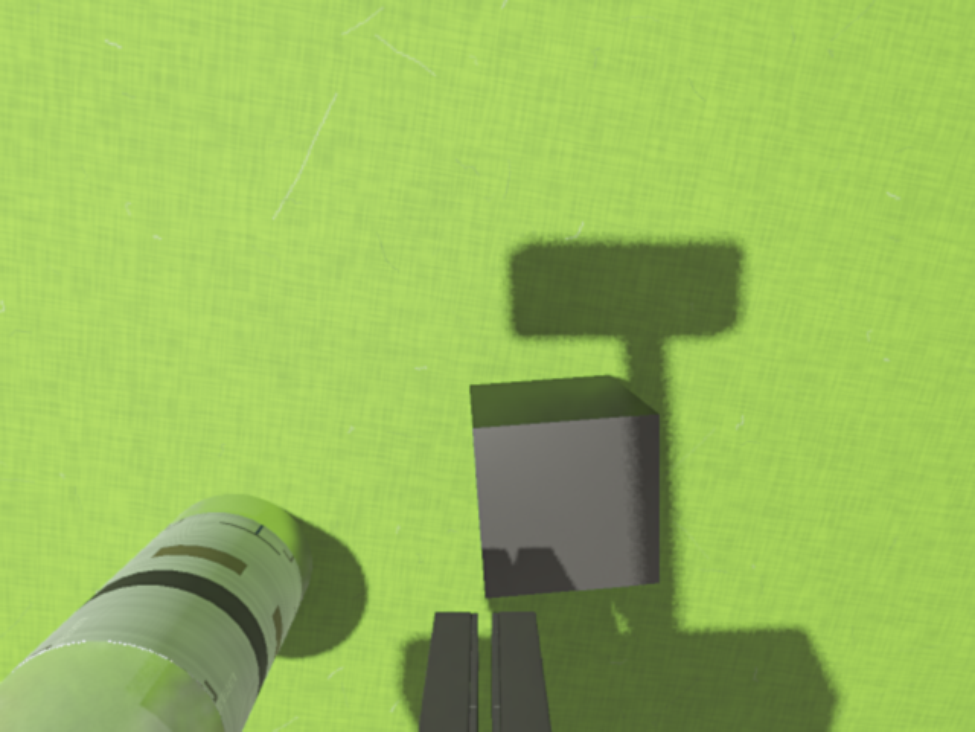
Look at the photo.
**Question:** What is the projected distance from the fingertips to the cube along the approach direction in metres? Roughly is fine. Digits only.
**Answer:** 0.04

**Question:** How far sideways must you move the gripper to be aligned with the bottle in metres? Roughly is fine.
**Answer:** left: 0.08

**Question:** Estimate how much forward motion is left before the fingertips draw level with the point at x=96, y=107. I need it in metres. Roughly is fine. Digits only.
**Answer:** 0.11

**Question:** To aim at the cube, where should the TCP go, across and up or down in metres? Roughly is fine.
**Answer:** right: 0.02, up: 0.01

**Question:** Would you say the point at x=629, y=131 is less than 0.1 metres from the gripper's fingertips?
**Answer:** no

